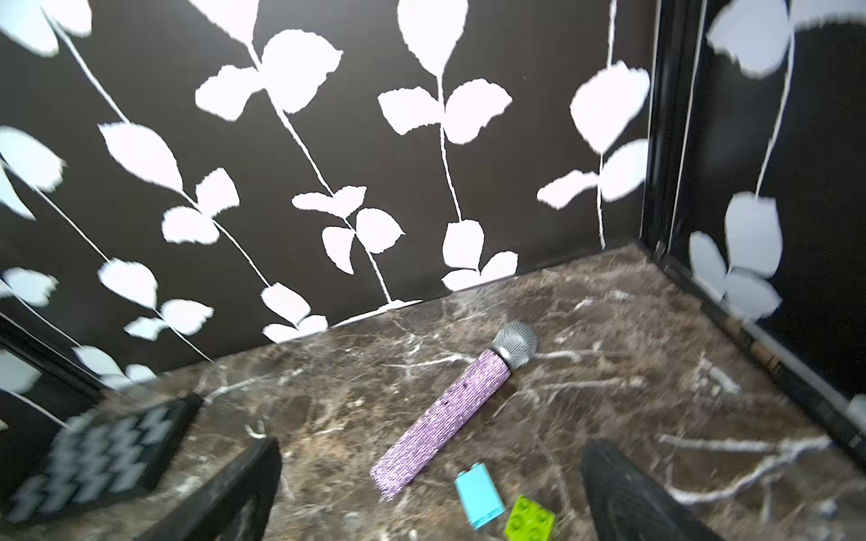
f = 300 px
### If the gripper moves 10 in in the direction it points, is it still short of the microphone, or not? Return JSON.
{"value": false}

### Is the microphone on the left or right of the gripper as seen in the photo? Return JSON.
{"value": "right"}

